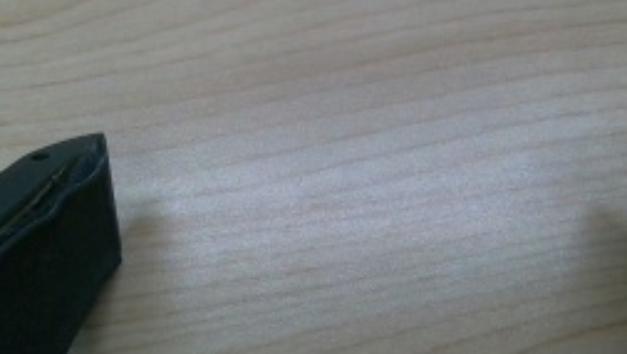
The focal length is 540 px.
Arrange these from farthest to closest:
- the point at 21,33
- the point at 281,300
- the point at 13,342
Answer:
the point at 21,33
the point at 281,300
the point at 13,342

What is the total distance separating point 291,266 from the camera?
3.94 inches

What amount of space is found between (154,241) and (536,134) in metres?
0.078

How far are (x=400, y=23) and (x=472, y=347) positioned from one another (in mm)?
69

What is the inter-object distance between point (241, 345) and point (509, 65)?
7.9 cm

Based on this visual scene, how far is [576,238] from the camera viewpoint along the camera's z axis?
0.101 m

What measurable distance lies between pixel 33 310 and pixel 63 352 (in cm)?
1.0

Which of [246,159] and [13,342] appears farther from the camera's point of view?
[246,159]

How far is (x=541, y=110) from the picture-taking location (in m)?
0.110

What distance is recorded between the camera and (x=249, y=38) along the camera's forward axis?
117 millimetres

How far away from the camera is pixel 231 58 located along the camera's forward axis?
0.115 metres

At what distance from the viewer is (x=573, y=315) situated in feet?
0.314

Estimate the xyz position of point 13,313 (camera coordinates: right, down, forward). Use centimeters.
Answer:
(-3.4, 1.5, 6.2)

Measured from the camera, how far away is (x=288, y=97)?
112 mm

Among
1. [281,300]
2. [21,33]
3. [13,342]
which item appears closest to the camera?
[13,342]

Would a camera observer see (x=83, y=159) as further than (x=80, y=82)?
No

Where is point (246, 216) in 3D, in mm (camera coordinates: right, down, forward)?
(-13, 7, 103)

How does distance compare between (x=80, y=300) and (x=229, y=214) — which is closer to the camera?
(x=80, y=300)

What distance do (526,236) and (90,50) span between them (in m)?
0.098

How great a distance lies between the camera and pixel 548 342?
94 mm

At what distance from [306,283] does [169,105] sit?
4.6 cm

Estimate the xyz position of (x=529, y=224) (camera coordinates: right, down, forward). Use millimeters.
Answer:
(41, 9, 102)

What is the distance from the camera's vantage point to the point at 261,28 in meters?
0.118
